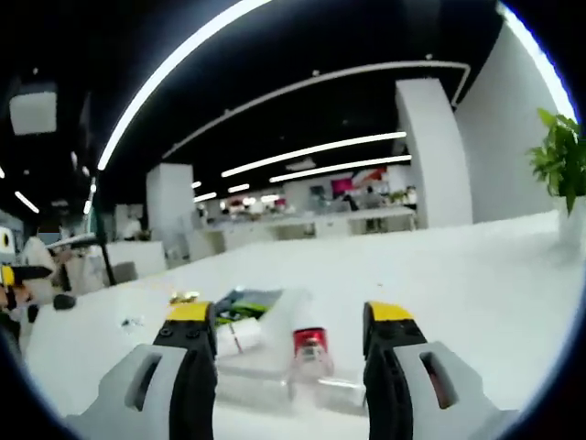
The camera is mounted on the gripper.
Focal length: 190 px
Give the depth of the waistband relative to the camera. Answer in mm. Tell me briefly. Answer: I'd need a view that shows the waistband, and this one doesn't.
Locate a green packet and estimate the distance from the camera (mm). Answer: (241, 303), 344 millimeters
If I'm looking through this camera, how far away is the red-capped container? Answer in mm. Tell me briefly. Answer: It's about 160 millimeters away.
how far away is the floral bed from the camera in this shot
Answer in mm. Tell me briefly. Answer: I can't answer that: there isn't a floral bed in the photo.
